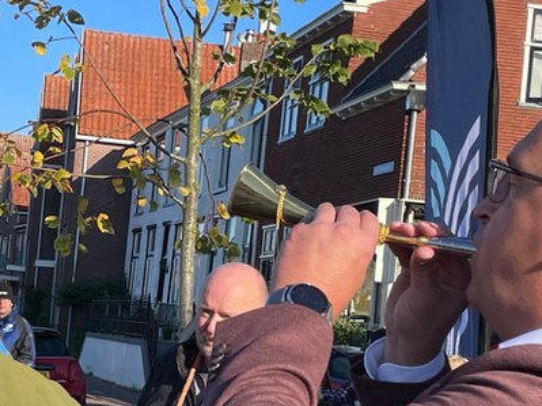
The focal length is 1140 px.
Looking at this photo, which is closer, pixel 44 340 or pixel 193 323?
pixel 193 323

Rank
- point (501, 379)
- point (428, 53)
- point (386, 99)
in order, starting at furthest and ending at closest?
point (386, 99), point (428, 53), point (501, 379)

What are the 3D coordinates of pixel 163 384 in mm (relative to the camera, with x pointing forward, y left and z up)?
(4086, 386, -657)

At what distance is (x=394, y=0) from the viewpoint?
24617 millimetres

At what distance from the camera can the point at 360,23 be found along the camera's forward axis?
24275 mm

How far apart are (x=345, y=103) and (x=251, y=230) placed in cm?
446

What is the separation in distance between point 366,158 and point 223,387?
70.7 feet

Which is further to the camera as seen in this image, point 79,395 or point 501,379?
point 79,395

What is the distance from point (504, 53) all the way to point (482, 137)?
1829 centimetres

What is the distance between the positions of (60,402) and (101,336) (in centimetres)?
3276

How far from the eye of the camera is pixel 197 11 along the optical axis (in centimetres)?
768

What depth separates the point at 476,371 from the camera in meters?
1.48

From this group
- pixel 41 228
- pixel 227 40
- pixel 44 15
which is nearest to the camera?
pixel 44 15

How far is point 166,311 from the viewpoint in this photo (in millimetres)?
32030

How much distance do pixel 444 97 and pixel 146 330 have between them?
1043 inches

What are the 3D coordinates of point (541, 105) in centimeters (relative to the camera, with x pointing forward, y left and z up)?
(2145, -490, 177)

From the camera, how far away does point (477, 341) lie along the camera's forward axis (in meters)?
3.85

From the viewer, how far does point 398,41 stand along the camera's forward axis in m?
24.6

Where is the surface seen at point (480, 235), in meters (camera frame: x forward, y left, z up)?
(1.72, -0.31, -0.05)

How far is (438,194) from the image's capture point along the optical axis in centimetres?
457

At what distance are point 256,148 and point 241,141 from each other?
21.8 metres

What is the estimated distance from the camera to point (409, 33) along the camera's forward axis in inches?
966

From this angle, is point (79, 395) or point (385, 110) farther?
point (385, 110)
